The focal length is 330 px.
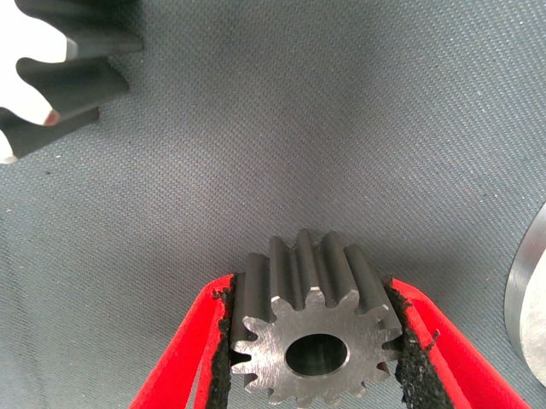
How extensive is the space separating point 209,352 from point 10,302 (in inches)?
3.09

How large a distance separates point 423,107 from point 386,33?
0.02 meters

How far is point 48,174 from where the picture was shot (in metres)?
0.08

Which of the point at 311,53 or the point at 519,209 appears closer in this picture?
the point at 311,53

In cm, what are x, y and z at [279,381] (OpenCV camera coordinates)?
(0.0, 4.1, 7.9)

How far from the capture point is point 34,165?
83mm

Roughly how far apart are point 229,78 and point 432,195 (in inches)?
2.42

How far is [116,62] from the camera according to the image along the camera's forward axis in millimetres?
73

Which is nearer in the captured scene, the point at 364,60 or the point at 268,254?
the point at 364,60

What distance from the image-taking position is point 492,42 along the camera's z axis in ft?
0.24

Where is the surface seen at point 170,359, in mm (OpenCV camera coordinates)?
(-21, 29, 63)

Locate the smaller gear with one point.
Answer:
(312,341)

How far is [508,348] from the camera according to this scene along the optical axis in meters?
0.12

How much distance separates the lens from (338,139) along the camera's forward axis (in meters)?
0.08

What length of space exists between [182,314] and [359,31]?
95 millimetres

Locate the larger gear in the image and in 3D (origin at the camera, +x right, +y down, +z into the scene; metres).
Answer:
(51,77), at (-0.039, -0.023, 0.057)

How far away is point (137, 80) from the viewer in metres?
0.07

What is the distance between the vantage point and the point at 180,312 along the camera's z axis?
0.350 feet

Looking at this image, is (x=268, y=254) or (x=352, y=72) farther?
(x=268, y=254)
